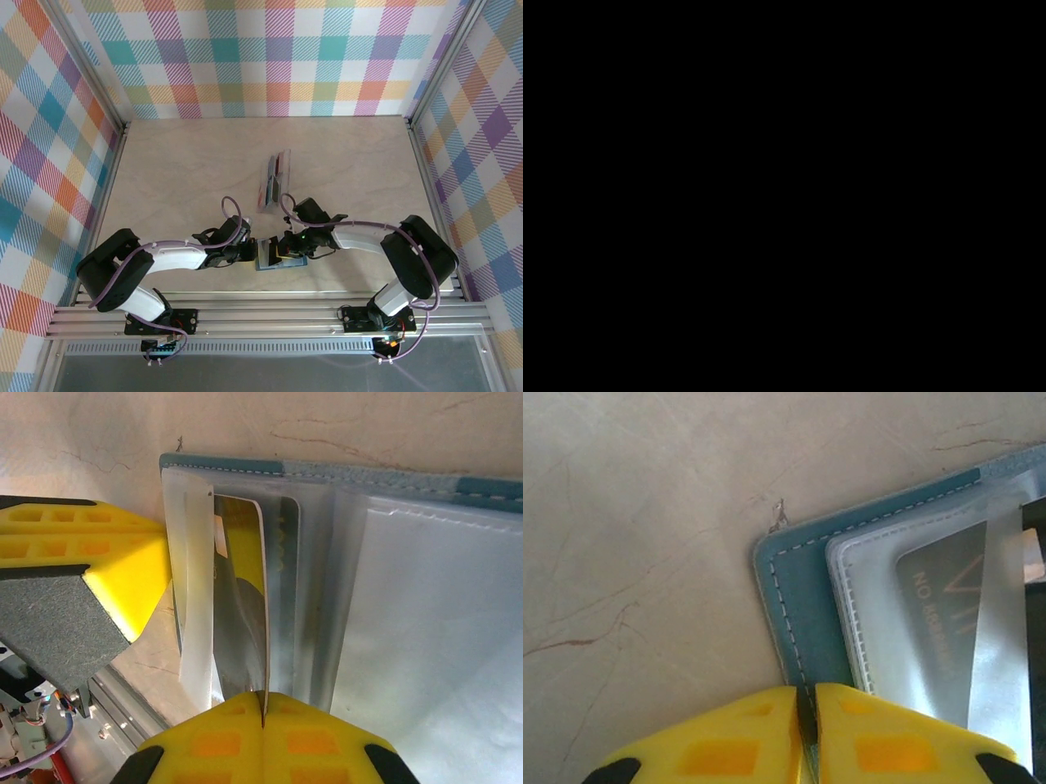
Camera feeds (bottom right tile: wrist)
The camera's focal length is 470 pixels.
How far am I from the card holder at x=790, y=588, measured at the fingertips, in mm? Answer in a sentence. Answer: Measured from the fingertips, the card holder at x=790, y=588 is 25 millimeters away.
